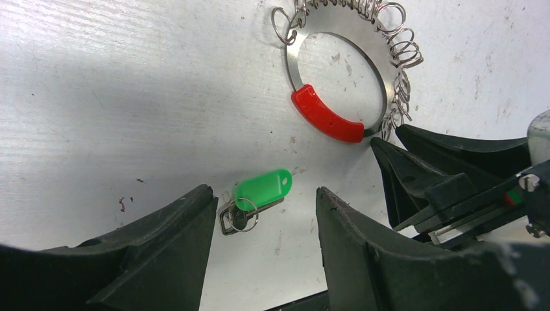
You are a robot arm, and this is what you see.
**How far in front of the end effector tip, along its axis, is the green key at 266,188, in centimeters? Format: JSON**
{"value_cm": 2.8}

